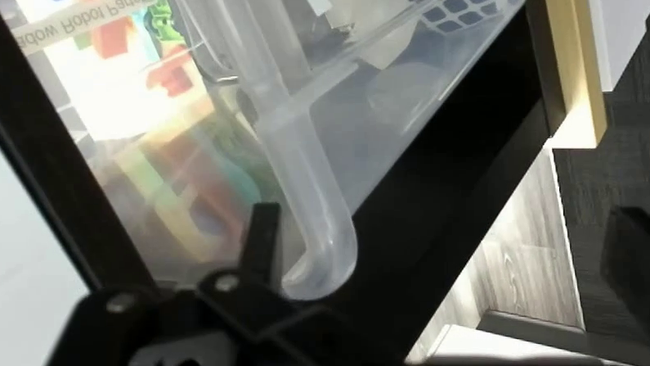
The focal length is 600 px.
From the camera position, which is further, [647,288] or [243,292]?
[647,288]

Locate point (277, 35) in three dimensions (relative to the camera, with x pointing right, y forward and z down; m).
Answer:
(-0.016, 0.205, -0.051)

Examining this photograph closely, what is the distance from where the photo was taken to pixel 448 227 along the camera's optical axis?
35.5 cm

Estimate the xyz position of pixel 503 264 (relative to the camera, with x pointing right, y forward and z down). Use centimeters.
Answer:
(54.6, 183.9, 24.7)

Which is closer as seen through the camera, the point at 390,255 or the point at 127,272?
the point at 127,272

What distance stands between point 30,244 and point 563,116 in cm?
42.5

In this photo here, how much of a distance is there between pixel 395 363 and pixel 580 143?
0.46m

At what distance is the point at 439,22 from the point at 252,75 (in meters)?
0.17

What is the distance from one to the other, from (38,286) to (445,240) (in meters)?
0.23

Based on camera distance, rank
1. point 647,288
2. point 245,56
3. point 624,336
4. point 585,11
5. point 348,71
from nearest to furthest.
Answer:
point 647,288 < point 245,56 < point 348,71 < point 585,11 < point 624,336

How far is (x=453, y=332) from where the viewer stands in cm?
205.6

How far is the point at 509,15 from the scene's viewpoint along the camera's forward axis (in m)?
0.39

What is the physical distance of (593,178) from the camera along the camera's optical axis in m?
1.51

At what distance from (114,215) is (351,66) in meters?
0.13

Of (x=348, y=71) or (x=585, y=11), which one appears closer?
(x=348, y=71)

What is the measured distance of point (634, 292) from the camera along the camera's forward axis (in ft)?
0.48

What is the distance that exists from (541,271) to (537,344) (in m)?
0.28

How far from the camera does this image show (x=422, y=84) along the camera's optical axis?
31.0 centimetres

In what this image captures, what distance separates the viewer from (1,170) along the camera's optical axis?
167 mm

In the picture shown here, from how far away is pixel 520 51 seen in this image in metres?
0.44

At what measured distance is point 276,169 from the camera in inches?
8.10

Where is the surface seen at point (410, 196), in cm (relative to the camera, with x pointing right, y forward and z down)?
(5.5, 38.3, 0.8)

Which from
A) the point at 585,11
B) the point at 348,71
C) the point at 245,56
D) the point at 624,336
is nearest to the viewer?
the point at 245,56
